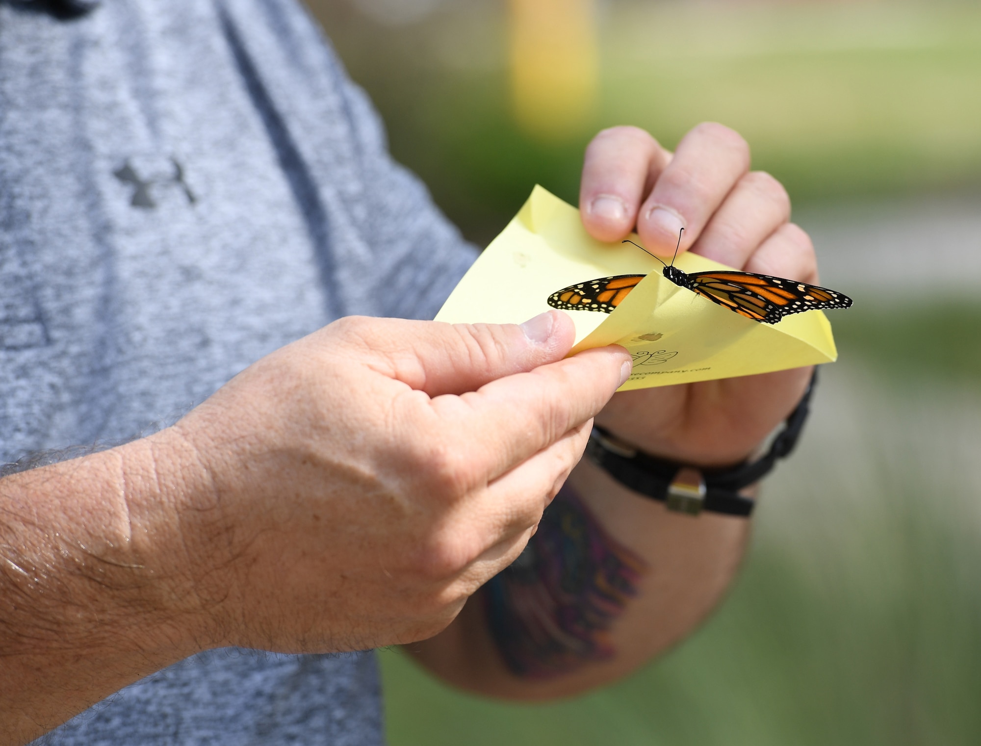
how far between the yellow folded paper envelope at (x=641, y=316) and the monarch butterfly at (x=712, y=288)
Use cm.
about 3 centimeters
In terms of distance to the camera, which is greater: the black watch strap at (x=689, y=478) or the monarch butterfly at (x=712, y=288)?
the black watch strap
Check which is bigger: the monarch butterfly at (x=712, y=288) or the yellow folded paper envelope at (x=641, y=316).
the yellow folded paper envelope
